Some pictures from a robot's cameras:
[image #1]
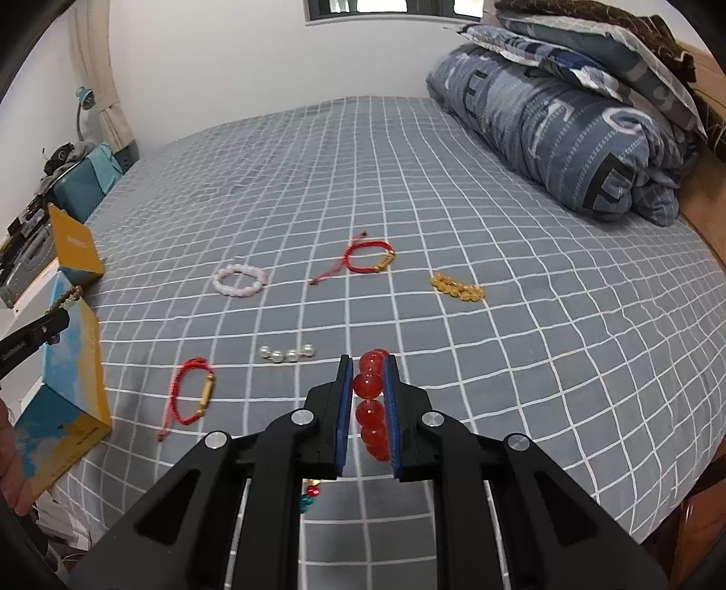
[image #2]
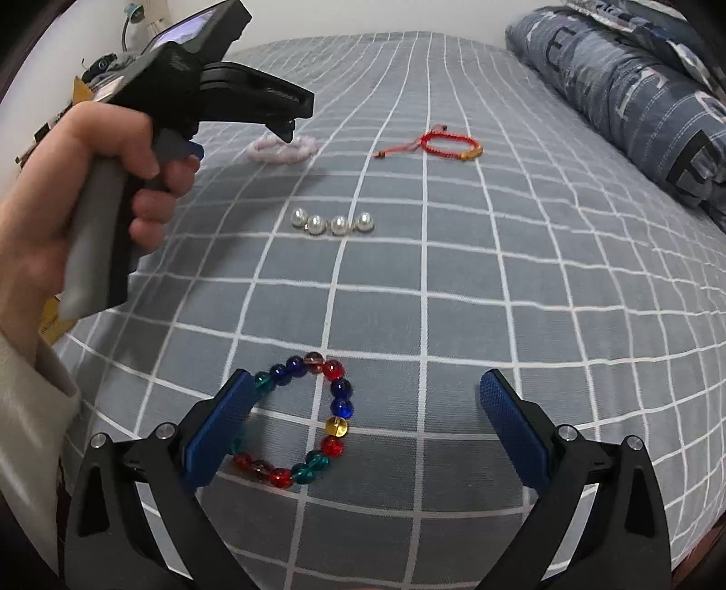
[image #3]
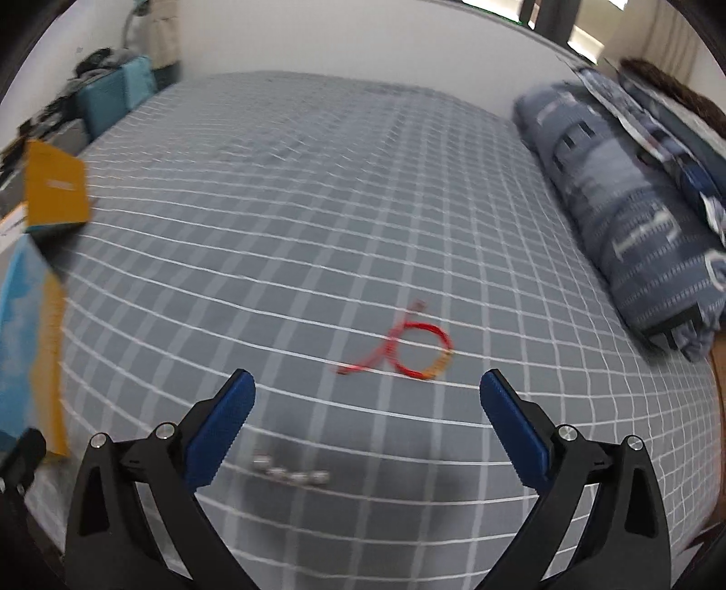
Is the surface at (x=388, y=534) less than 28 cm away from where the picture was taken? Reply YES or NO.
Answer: YES
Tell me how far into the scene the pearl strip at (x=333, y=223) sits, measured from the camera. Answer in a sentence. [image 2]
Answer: The depth of the pearl strip at (x=333, y=223) is 17.3 cm.
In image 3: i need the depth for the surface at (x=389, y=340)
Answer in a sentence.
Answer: The surface at (x=389, y=340) is at a depth of 26.6 cm.
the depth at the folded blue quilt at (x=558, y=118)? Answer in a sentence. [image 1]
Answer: Measured from the camera, the folded blue quilt at (x=558, y=118) is 34.2 cm away.
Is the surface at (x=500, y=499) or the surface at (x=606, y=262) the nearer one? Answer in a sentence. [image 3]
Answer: Of the surface at (x=500, y=499) and the surface at (x=606, y=262), the shallower in depth is the surface at (x=500, y=499).
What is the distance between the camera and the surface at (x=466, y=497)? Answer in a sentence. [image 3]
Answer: From the lens, the surface at (x=466, y=497) is about 18.2 cm away.
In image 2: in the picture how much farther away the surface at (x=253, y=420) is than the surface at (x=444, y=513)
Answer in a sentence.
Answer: The offset in depth of the surface at (x=253, y=420) relative to the surface at (x=444, y=513) is 2.8 cm.
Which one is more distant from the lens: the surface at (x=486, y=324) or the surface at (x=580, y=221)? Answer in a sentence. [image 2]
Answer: Between the surface at (x=486, y=324) and the surface at (x=580, y=221), the more distant from the lens is the surface at (x=580, y=221).
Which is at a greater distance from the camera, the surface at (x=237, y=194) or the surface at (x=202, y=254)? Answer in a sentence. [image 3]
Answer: Between the surface at (x=237, y=194) and the surface at (x=202, y=254), the one lying at greater depth is the surface at (x=237, y=194).
